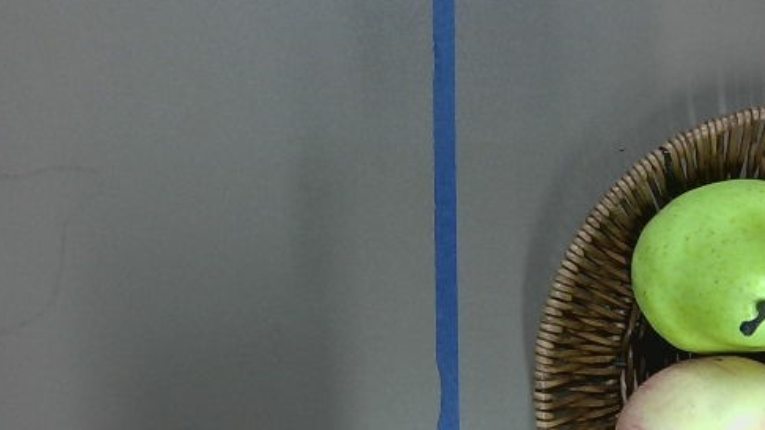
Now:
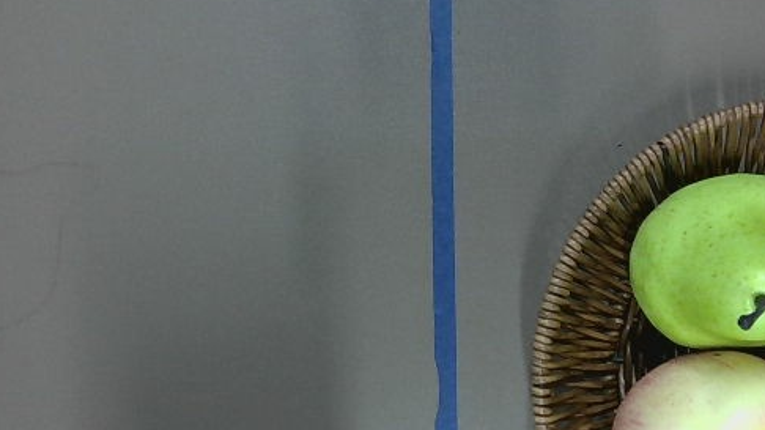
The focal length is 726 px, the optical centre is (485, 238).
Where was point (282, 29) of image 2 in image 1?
[285, 33]
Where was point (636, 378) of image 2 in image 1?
[638, 383]
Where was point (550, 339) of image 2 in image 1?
[552, 344]
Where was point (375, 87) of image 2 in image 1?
[378, 91]
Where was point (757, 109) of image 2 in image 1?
[759, 115]
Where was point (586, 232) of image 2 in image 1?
[588, 237]
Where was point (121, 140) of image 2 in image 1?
[125, 144]
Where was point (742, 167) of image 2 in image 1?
[743, 173]
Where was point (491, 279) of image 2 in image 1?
[493, 283]
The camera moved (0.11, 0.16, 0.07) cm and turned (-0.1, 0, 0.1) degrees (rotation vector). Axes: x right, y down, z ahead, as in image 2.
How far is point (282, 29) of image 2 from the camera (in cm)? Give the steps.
Match in image 1: (285, 33)
Lens distortion: small
Without the rotation = (285, 33) rotated by (0.1, 0, -0.1) degrees = (285, 32)
Disparity in x = 285 - 282 = 3 px, too small to triangulate
Estimated depth ~ 33.1 cm
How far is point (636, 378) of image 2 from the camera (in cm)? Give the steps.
Match in image 1: (638, 383)
Lens distortion: small
Without the rotation = (638, 383) rotated by (0.1, 0, -0.1) degrees = (638, 381)
Disparity in y = 381 - 378 = 3 px, too small to triangulate
Estimated depth ~ 33.0 cm
